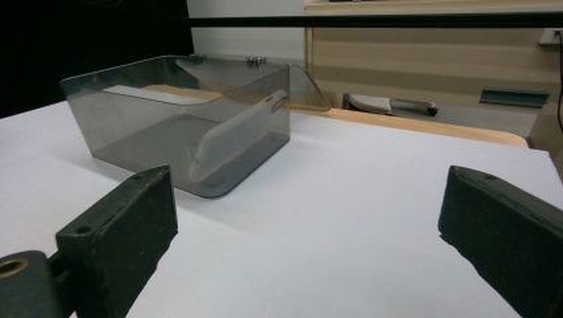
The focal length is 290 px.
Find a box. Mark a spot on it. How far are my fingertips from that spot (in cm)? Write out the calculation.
Where the fingertips would meet: at (303, 175), depth ≈ 11.2 cm
Box: at (189, 113), depth ≈ 23.7 cm
Forward = object depth − fingertip depth = 23.7 − 11.2 = 12.5 cm
Right of the fingertips ≈ -8.4 cm
Down from the fingertips ≈ -4.4 cm
Total distance = √(forward² + right² + down²) = √(12.5² + (-8.4)² + (-4.4)²) = 15.7 cm
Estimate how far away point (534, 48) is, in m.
1.048
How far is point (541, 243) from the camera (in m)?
0.062
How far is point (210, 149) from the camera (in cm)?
25.6
